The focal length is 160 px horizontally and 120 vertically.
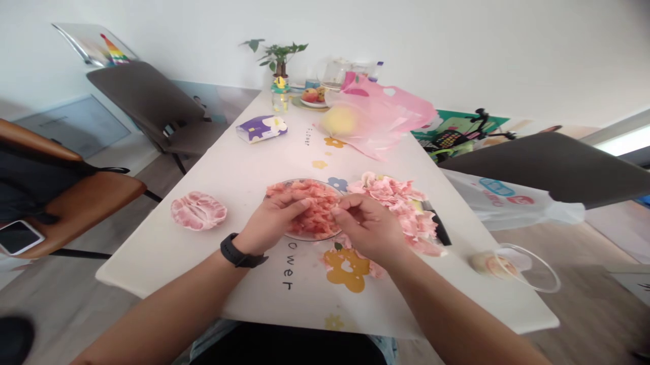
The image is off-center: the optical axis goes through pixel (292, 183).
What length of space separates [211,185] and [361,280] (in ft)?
1.434

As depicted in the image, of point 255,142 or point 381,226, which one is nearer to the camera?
point 381,226

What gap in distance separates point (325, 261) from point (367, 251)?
0.467 feet

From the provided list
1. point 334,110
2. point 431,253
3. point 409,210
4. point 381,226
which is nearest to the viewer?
point 381,226

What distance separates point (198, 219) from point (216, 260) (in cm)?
13.2

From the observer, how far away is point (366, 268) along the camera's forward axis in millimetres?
306

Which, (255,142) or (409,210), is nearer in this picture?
(409,210)

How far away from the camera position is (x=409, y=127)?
1.509 ft

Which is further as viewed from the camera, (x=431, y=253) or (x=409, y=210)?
(x=409, y=210)

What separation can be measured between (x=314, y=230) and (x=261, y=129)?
47.7 centimetres

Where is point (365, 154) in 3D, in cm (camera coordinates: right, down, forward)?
(25.3, -13.2, 54.9)

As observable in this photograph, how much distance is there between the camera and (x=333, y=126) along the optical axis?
577mm

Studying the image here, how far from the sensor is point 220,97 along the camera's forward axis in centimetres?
121.0

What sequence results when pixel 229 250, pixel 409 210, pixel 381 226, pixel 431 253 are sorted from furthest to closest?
pixel 409 210 → pixel 431 253 → pixel 229 250 → pixel 381 226

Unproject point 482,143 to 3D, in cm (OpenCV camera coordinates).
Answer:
(166.2, -46.3, 137.4)

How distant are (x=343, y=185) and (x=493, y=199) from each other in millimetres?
608

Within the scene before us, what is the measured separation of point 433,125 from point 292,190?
1.585m

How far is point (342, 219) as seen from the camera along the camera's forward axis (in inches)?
8.30

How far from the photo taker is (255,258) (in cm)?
23.1

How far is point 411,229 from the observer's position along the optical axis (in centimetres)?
32.1

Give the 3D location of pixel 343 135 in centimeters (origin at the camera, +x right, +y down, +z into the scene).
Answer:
(18.1, -22.3, 55.5)

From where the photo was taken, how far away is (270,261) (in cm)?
30.5

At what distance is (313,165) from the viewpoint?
1.692ft
